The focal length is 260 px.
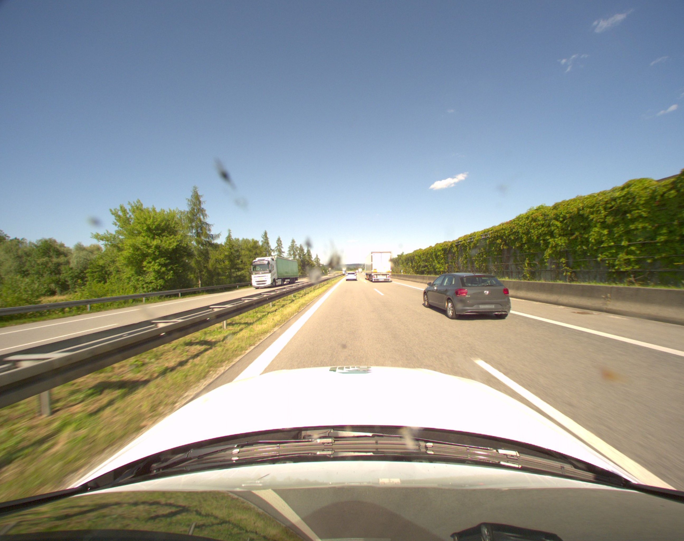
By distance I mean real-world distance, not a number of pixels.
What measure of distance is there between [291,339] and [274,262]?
28275 millimetres

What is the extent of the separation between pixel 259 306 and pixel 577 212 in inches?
546

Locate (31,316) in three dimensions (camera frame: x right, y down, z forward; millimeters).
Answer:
(-18093, 2691, 14702)

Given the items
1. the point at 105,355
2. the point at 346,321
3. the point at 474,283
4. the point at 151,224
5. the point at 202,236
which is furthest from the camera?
the point at 202,236

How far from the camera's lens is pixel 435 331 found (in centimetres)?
630

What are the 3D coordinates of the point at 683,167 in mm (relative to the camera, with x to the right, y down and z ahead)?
(10176, -3023, 7735)

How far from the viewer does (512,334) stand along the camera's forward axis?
590cm

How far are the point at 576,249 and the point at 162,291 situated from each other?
101 feet

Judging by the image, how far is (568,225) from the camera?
40.3 ft

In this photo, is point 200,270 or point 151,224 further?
point 200,270

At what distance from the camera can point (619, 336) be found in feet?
18.2

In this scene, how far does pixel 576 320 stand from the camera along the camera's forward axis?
730cm

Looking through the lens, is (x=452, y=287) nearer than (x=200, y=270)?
Yes

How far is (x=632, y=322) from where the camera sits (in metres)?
6.92

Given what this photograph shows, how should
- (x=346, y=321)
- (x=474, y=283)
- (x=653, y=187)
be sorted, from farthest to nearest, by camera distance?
(x=653, y=187) > (x=346, y=321) > (x=474, y=283)

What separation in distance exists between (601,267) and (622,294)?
3.37 metres

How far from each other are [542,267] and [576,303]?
16.6 feet

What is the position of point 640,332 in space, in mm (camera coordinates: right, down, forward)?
(6740, 1431, 5878)

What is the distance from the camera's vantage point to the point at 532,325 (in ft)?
22.0

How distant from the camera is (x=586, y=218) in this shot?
11174 mm

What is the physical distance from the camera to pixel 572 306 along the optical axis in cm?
977

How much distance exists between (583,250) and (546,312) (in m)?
5.16

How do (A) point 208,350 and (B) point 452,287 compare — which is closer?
(A) point 208,350
